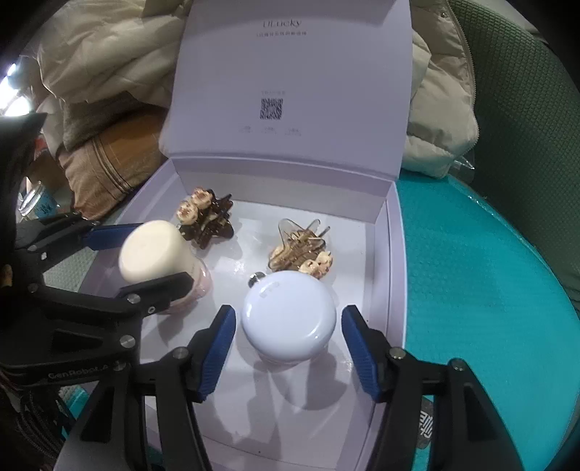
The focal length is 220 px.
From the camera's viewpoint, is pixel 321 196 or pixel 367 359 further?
pixel 321 196

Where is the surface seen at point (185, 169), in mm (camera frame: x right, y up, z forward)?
(-106, 85, 203)

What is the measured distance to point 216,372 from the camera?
0.258 ft

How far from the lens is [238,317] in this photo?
0.16m

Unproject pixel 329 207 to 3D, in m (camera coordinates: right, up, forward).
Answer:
(0.039, 0.040, 0.202)

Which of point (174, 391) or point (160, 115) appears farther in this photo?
point (160, 115)

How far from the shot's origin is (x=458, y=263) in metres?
0.18

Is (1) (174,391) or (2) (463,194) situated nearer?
(1) (174,391)

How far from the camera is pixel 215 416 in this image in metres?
0.12

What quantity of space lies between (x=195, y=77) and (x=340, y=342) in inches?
10.29

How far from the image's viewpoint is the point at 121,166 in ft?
0.71

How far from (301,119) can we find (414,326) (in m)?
0.19

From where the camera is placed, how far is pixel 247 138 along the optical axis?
6.71 inches

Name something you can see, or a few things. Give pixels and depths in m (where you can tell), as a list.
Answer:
- pale-blue-lidded pink jar [288,321]: 0.100 m
- cream-lidded jar [154,252]: 0.122 m
- dark brown clip [207,217]: 0.179 m
- clear amber clip [300,250]
- box lid [290,80]: 0.140 m
- open lilac box [394,254]: 0.134 m

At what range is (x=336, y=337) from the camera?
0.15m

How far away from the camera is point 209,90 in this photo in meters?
0.15

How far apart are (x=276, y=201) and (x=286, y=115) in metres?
0.08

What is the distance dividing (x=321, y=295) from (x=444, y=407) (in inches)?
3.05
